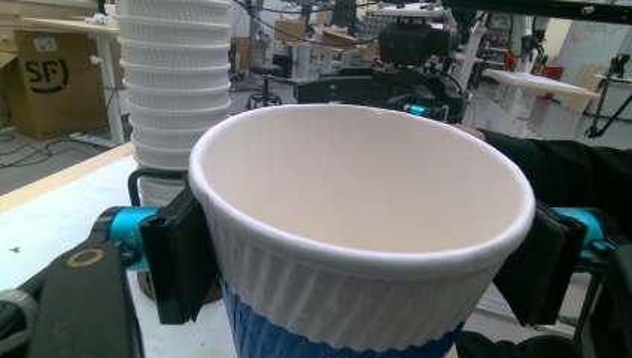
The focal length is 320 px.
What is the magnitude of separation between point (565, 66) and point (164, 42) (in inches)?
172.39

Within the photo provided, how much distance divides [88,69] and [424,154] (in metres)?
2.75

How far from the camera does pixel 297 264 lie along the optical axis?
50 mm

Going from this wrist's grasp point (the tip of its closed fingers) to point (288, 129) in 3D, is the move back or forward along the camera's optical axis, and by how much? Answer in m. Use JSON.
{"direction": "back", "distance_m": 0.019}

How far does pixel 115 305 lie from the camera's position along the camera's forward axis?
0.05 meters

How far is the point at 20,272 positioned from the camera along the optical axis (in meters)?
0.31

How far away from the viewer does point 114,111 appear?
2004mm

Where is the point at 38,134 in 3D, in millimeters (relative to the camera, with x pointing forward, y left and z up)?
(2097, 1819, 286)

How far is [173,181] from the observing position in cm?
25.0

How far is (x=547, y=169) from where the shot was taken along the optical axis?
335 millimetres

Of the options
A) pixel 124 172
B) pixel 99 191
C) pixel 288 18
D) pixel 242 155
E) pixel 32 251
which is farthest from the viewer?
pixel 288 18

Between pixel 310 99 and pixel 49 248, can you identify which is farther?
pixel 49 248

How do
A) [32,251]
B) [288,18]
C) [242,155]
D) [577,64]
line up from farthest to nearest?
1. [577,64]
2. [288,18]
3. [32,251]
4. [242,155]

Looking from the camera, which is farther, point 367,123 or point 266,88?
point 266,88

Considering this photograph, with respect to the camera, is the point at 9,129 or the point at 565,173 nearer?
the point at 565,173

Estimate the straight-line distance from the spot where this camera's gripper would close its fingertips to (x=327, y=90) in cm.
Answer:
19.9

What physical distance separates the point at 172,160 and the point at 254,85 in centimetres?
393.2

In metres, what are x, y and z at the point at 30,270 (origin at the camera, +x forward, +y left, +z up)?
(0.309, 0.275, -0.089)

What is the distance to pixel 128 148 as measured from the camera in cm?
61.1

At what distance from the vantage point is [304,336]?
61mm

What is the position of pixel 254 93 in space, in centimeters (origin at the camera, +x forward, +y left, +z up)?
(377.3, 72.4, 99.7)

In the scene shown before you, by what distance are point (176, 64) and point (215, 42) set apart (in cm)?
3.2

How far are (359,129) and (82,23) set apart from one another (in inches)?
97.60

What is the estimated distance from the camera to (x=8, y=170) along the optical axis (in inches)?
67.46

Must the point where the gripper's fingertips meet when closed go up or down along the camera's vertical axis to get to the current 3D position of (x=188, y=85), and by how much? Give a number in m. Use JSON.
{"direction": "up", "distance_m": 0.073}

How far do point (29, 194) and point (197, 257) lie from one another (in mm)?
503

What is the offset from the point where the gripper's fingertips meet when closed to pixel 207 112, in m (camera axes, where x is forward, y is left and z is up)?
(0.127, 0.090, 0.057)
